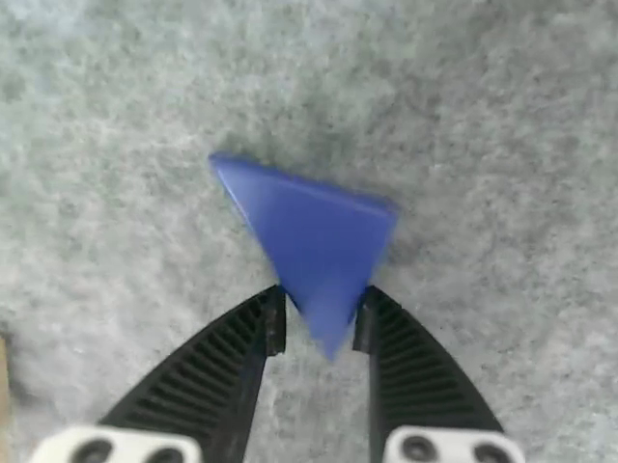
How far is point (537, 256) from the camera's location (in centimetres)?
12.1

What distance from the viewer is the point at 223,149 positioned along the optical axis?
11.1cm

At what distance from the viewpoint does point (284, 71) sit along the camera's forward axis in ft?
0.340

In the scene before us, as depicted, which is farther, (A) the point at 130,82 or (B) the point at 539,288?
(B) the point at 539,288

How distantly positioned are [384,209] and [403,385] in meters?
0.042

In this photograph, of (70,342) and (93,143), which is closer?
(93,143)

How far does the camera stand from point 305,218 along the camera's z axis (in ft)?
0.357

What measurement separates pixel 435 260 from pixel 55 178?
104 mm

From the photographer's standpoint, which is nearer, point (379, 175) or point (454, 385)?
point (454, 385)

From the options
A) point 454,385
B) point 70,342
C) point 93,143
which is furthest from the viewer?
point 70,342

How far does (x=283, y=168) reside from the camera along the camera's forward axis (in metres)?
0.112

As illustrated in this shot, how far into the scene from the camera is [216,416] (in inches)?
3.24

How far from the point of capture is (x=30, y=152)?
112mm

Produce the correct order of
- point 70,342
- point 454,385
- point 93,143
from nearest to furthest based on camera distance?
point 454,385 → point 93,143 → point 70,342

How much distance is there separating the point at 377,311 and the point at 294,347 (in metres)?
0.035

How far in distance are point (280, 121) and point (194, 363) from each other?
0.197ft

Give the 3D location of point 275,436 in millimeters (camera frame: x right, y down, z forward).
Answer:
(-14, 69, 148)

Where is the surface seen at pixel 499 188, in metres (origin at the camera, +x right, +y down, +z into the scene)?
(0.047, -0.011, 0.114)

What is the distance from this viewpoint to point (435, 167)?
0.112m

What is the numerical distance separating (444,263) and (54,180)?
0.107 m

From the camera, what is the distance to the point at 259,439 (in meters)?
0.148

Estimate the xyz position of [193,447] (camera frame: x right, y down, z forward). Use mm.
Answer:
(-21, 36, 73)

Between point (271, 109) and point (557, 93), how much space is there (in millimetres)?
69
